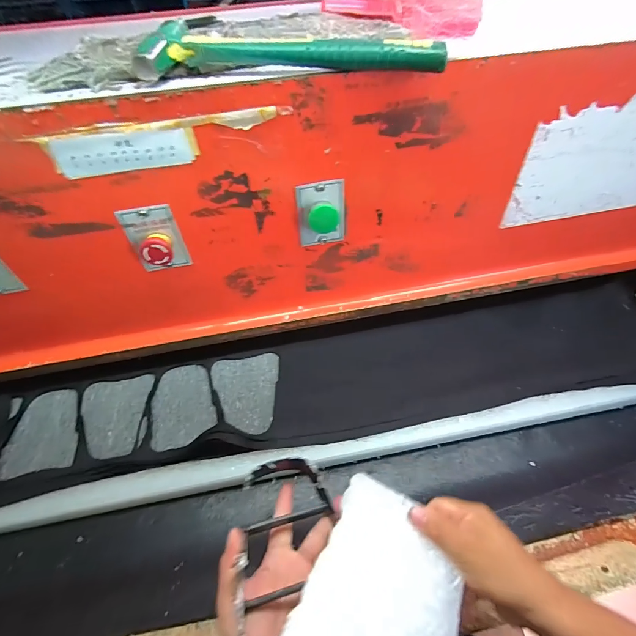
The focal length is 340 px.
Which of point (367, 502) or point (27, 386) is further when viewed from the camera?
point (27, 386)

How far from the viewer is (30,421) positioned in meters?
0.542

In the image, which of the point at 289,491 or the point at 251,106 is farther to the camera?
the point at 289,491

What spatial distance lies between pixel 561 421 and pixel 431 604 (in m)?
0.390

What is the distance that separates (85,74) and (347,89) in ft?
0.891

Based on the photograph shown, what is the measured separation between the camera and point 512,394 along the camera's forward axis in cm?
53.6

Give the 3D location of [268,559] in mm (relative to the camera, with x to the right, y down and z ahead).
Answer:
(-49, 239, 340)

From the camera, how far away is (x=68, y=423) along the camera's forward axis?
533 millimetres

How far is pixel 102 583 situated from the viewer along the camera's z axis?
0.428m

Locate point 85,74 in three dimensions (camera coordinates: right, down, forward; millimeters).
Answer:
(-241, -251, 355)

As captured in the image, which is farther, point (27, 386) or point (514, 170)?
point (27, 386)

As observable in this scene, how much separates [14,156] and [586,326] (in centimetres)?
80.9

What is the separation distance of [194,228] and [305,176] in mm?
154

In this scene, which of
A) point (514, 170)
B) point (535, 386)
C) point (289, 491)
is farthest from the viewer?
point (535, 386)

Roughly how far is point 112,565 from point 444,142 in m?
0.672

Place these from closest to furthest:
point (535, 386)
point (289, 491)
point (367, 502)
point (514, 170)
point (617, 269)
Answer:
point (367, 502) < point (289, 491) < point (514, 170) < point (535, 386) < point (617, 269)

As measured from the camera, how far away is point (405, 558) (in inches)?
12.04

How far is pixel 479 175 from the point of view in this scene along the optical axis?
450mm

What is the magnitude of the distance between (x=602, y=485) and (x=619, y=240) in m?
0.425

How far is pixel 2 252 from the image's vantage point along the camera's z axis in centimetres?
54.4

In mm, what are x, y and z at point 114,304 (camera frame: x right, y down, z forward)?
(-419, -28, 706)

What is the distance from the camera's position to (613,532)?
0.423 metres

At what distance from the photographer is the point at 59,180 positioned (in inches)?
14.08
